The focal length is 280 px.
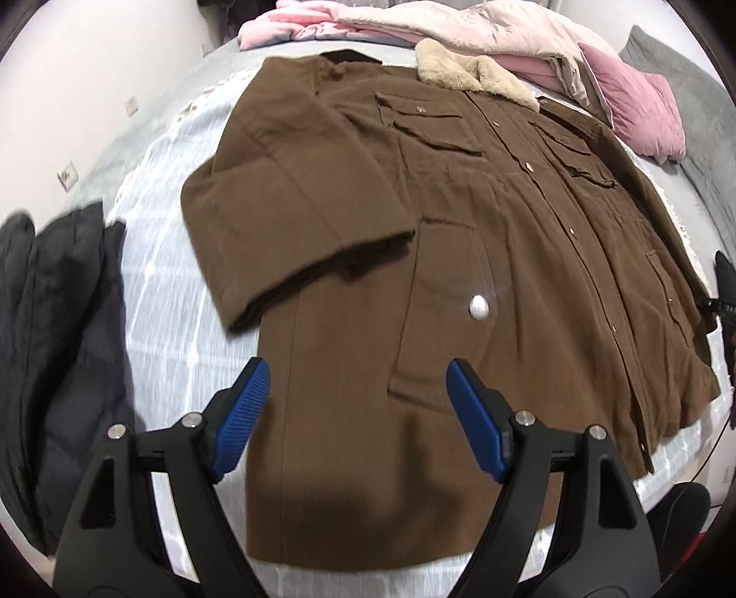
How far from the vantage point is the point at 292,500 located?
0.122 m

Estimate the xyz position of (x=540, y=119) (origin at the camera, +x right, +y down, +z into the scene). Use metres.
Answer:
(0.309, -0.301, 0.340)

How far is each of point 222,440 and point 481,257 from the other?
190mm

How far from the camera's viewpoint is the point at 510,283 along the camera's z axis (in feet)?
0.596

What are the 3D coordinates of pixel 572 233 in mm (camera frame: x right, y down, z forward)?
(209, -61, 214)

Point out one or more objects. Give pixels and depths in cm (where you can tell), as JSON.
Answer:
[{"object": "large silver button", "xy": [478, 307], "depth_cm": 17.2}, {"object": "pink pillow", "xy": [634, 110]}, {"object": "bed", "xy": [152, 193], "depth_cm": 24.1}, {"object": "brown coat", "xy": [460, 285], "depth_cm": 17.8}]

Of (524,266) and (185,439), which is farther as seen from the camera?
(524,266)

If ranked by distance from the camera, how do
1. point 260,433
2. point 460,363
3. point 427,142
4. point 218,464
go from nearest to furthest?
point 218,464 < point 460,363 < point 260,433 < point 427,142

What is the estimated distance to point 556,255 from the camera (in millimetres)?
197

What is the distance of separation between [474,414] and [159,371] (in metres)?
0.203

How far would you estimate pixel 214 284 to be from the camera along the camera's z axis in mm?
176

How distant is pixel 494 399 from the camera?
0.081 m

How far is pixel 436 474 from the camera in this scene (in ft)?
0.426

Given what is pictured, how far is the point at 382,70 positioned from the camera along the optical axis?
340 millimetres

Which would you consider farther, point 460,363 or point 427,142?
point 427,142

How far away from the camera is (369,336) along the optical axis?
0.540ft

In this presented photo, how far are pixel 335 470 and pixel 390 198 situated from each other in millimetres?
182

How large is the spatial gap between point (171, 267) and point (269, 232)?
0.338 feet
